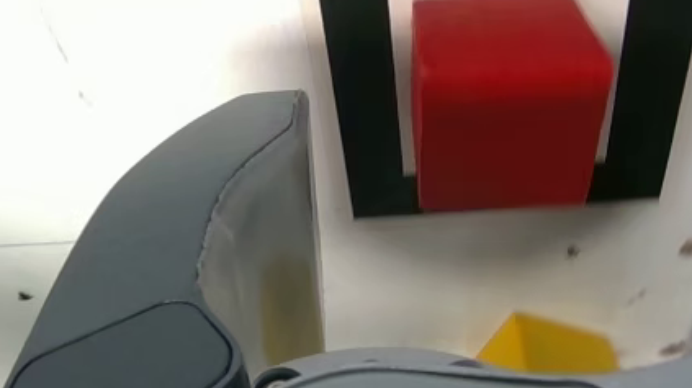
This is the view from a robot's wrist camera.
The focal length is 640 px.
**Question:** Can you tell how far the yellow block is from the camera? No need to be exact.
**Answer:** 23 centimeters.

